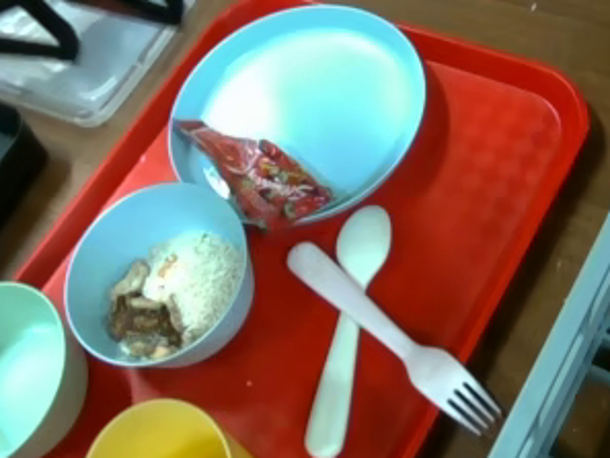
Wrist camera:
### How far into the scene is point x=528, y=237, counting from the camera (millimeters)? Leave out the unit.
380

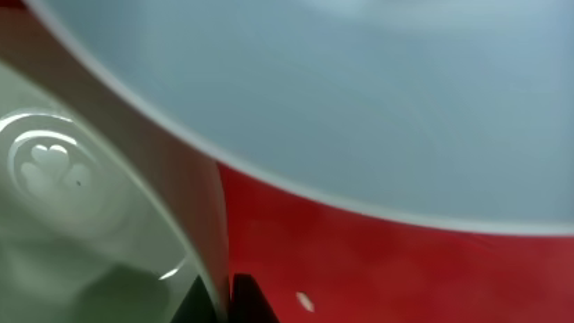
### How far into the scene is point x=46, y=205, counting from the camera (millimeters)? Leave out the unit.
129

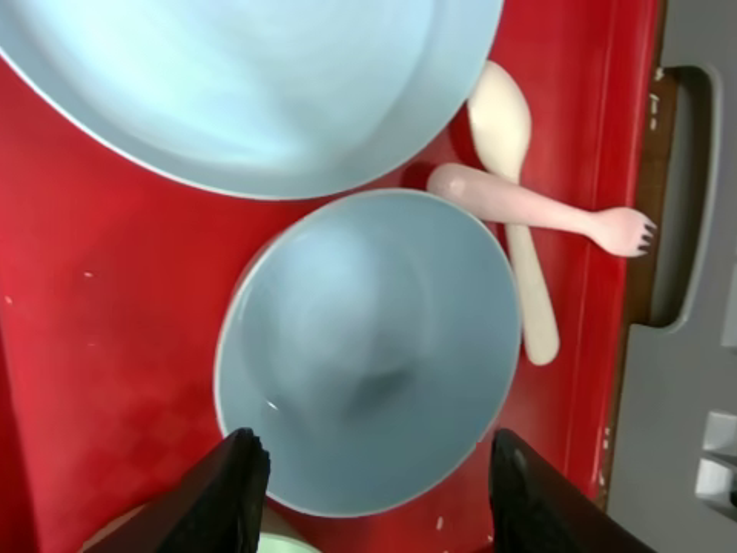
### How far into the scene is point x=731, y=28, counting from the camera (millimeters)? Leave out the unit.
243

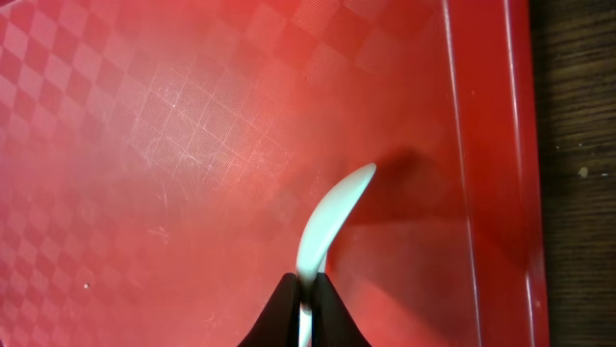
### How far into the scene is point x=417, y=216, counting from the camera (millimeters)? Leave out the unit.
106

